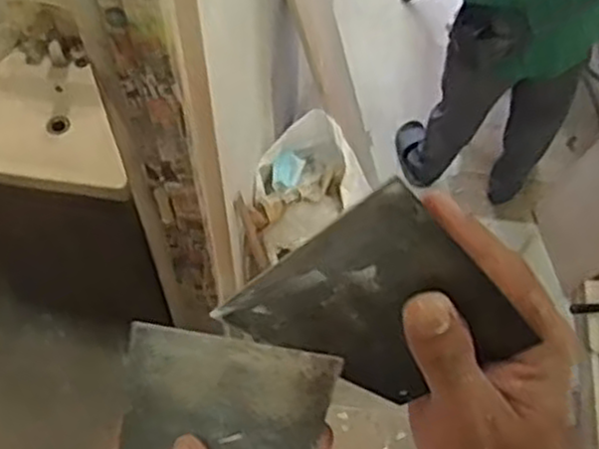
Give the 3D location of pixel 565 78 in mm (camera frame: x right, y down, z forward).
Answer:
(713, -381, 2144)

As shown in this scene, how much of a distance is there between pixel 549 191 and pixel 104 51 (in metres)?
1.75

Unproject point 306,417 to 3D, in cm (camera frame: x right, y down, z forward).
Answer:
(0.3, 8.5, 32.3)

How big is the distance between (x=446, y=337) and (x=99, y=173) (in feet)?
6.04

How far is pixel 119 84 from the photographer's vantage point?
1257 mm

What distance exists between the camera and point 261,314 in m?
0.32

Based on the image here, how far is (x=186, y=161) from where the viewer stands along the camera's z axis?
1.37 m

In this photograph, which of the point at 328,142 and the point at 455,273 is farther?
the point at 328,142

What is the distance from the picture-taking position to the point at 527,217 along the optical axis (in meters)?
2.59

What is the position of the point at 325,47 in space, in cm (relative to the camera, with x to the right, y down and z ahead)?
(6.4, -45.4, 204.5)

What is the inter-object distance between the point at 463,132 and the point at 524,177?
0.28m

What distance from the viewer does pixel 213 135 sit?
139.2cm

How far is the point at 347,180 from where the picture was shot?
1899 mm

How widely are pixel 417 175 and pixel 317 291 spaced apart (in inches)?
95.29

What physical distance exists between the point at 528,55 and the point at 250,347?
5.963ft

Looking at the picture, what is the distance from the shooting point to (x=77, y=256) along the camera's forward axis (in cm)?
234.4

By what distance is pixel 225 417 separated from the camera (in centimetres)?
33.0

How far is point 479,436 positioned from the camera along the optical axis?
299 millimetres

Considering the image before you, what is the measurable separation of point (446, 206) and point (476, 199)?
2445 mm
